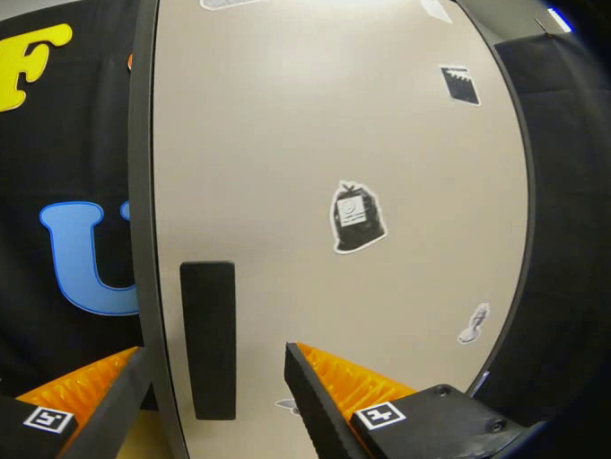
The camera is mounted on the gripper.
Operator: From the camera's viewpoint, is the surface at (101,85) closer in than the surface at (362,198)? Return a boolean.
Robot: false
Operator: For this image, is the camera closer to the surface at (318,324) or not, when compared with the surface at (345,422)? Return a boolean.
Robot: false
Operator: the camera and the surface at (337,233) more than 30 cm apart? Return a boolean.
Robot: false
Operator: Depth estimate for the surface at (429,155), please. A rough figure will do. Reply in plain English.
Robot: Approximately 20 cm.
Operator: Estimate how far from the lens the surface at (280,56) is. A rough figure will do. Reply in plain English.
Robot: Roughly 17 cm from the viewpoint.
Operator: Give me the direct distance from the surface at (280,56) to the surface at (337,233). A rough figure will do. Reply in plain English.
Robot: It's about 14 cm.
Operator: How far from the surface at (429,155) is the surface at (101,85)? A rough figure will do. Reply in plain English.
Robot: Just about 68 cm.
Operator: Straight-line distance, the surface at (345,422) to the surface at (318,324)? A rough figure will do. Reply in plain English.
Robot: approx 12 cm
